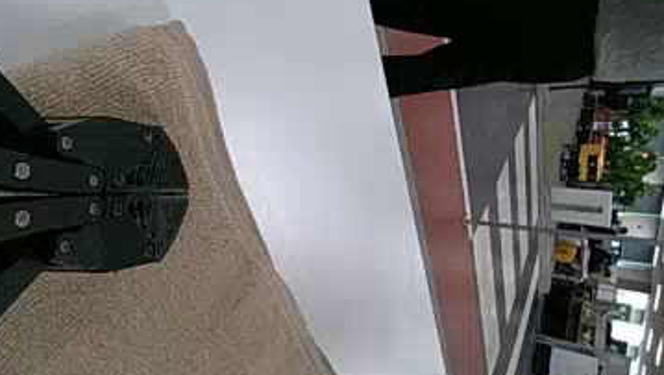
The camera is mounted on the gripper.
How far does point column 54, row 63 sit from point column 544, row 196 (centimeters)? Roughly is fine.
about 756 centimeters
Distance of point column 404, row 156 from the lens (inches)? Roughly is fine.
about 96 inches
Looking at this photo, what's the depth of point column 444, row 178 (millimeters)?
about 3045 millimeters
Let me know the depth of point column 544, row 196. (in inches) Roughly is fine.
about 267 inches
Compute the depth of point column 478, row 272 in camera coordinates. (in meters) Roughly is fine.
about 3.97 meters
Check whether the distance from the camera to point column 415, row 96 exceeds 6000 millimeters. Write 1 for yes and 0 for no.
0
